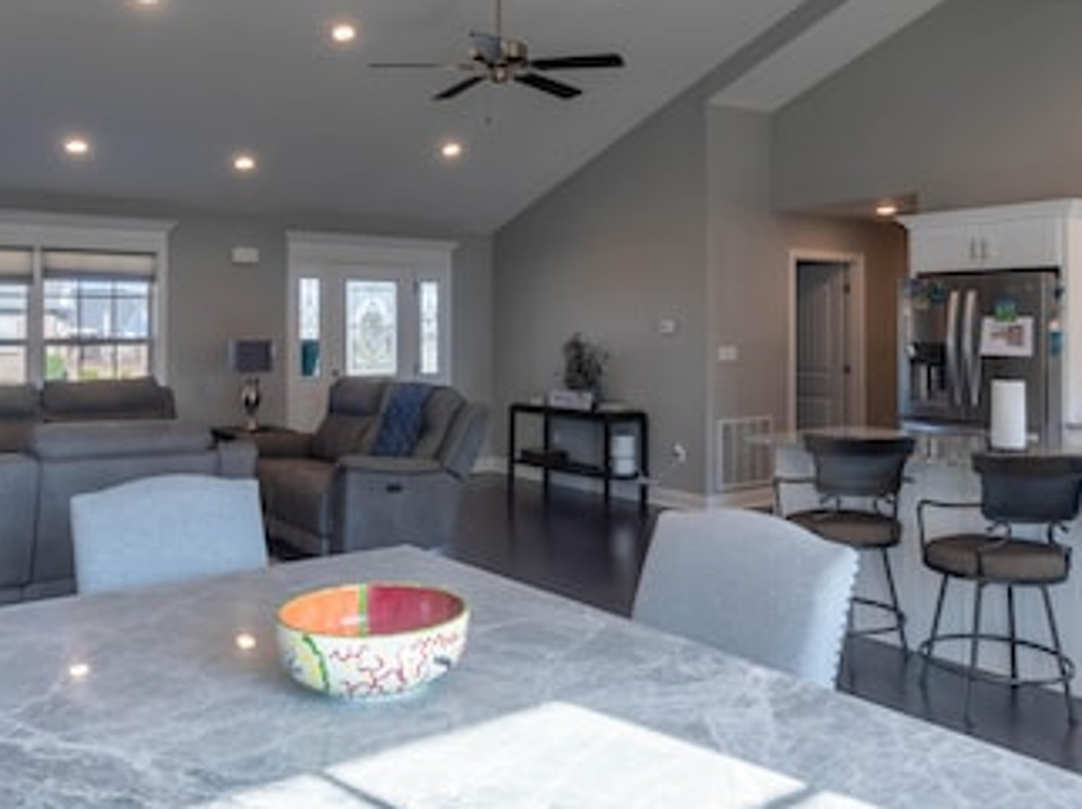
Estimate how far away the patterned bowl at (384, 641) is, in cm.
144.6
